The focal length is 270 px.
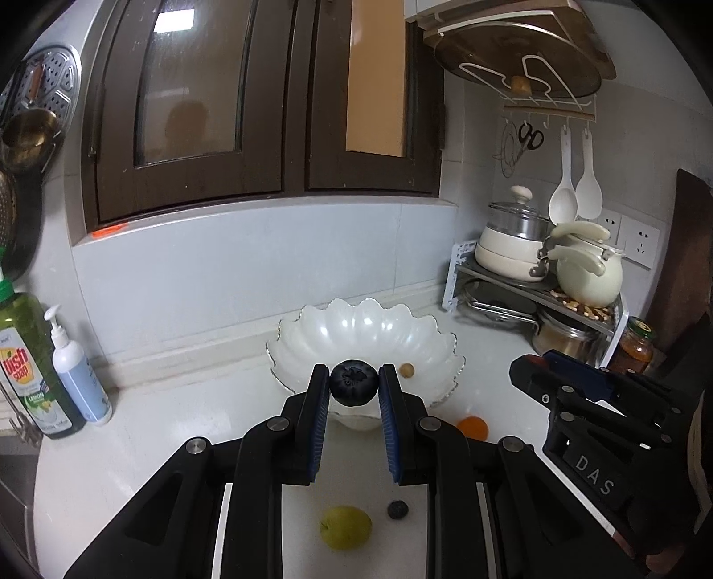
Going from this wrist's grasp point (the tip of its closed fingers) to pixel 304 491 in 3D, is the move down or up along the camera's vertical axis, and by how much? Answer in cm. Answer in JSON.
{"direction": "down", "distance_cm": 17.2}

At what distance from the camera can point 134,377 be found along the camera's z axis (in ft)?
1.11

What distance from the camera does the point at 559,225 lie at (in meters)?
0.40

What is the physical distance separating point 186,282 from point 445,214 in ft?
1.80

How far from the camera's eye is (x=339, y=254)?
1.607 ft

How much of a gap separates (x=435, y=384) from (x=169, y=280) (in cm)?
42.3

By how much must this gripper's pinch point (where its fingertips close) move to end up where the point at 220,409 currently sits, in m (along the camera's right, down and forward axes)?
(-0.191, 0.120, 0.207)

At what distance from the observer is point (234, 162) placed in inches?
15.01

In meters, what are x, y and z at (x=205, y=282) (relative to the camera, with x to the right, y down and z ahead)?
(-0.227, -0.030, 0.377)

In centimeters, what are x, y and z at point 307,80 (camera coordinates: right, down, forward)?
(-8.3, -40.2, 37.1)

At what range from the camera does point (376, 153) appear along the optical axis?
0.51 m

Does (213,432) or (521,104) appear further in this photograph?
(521,104)

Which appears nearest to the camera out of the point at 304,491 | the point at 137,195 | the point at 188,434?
the point at 304,491

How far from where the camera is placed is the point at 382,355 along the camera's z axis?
465mm

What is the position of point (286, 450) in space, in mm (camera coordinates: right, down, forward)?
(-19, 42, 68)

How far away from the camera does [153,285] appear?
0.33m

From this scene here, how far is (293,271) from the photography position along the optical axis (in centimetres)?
45.3

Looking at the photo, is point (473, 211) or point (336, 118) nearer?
point (336, 118)

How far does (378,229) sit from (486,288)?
36.8 centimetres

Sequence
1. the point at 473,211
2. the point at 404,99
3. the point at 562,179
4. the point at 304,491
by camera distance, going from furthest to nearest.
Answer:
the point at 473,211, the point at 404,99, the point at 562,179, the point at 304,491

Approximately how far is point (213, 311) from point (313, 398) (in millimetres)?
378

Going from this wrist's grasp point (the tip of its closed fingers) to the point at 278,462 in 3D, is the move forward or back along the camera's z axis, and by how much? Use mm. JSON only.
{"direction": "back", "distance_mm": 67}

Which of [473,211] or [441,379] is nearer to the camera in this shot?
[441,379]

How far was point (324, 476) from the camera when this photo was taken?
26.5 cm

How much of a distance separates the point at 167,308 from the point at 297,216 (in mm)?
255

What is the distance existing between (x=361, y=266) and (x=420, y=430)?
0.46 metres

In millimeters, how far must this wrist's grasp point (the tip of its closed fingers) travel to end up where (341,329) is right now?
363
